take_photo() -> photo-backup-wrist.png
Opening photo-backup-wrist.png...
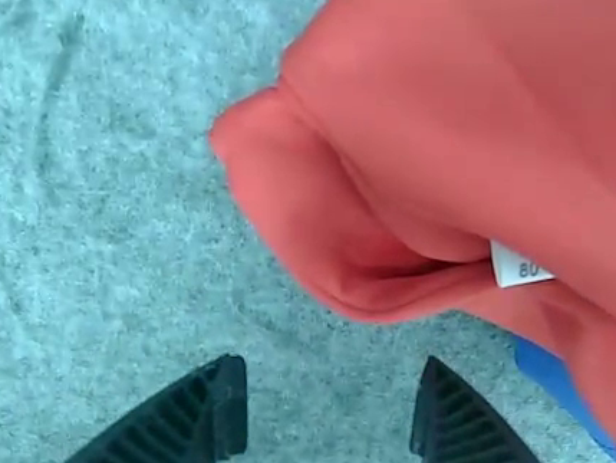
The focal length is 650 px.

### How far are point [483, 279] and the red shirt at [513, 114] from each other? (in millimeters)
about 35 mm

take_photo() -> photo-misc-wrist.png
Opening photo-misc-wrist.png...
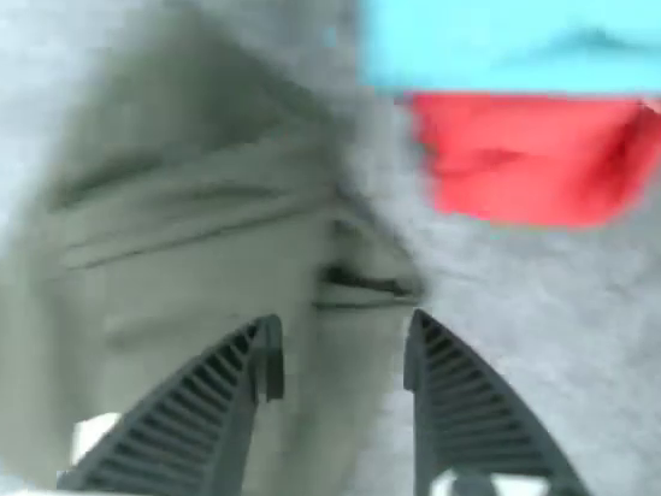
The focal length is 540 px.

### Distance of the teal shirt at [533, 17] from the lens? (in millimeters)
about 131 mm

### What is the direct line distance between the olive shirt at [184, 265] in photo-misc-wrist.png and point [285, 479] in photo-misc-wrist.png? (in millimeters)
about 93 mm

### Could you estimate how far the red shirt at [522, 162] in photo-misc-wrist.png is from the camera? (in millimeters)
about 156 mm

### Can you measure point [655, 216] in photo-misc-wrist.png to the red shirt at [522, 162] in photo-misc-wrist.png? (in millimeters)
about 75 mm

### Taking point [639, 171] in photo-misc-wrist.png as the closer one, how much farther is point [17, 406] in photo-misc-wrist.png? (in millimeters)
about 48 mm

